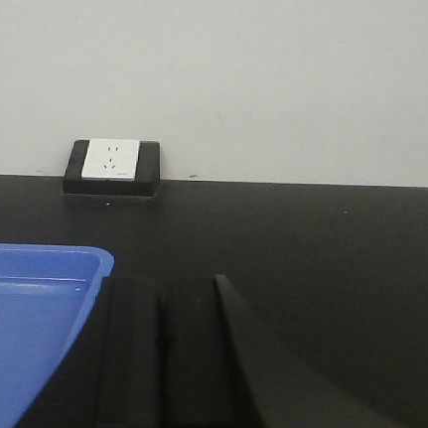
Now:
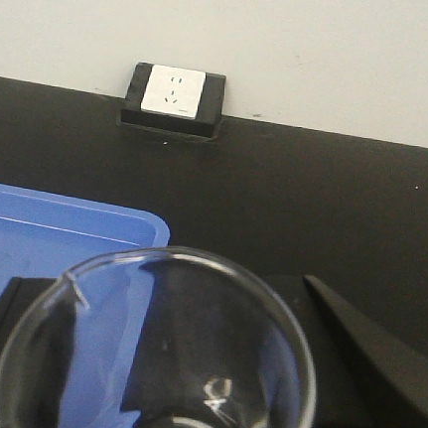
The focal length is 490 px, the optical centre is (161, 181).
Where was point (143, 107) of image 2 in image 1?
[83, 175]
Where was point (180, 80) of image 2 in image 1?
[116, 149]
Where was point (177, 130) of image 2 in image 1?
[119, 193]
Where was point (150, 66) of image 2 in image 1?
[87, 141]
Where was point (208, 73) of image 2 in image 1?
[142, 141]
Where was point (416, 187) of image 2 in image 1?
[345, 212]
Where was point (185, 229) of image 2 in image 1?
[131, 265]
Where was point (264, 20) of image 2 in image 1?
[185, 88]
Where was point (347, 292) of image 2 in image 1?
[293, 294]
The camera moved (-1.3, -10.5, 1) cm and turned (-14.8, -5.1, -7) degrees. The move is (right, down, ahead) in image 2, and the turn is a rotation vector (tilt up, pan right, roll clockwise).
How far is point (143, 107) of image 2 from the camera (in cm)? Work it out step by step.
Same point in image 1: (83, 175)
Lens distortion: small
Corrected for the turn = (83, 175) rotated by (14.8, 5.1, 7) degrees = (134, 39)
Shift in y = 39 - 107 = -68 px
Pixels from centre = 39 - 181 = -142 px
Depth = (focal length * move down - pixels from centre * move ahead) / shift = (490 * (-10.5) - (-142) * 1) / (-68) = (-5145 - (-142)) / (-68) = -5003 / (-68) = 73.6 cm
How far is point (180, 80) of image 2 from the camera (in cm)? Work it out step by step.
Same point in image 1: (116, 149)
Lens distortion: small
Corrected for the turn = (116, 149) rotated by (14.8, 5.1, 7) degrees = (171, 14)
Shift in y = 14 - 80 = -66 px
Pixels from centre = 14 - 181 = -167 px
Depth = (focal length * move down - pixels from centre * move ahead) / shift = (490 * (-10.5) - (-167) * 1) / (-66) = (-5145 - (-167)) / (-66) = -4978 / (-66) = 75.4 cm
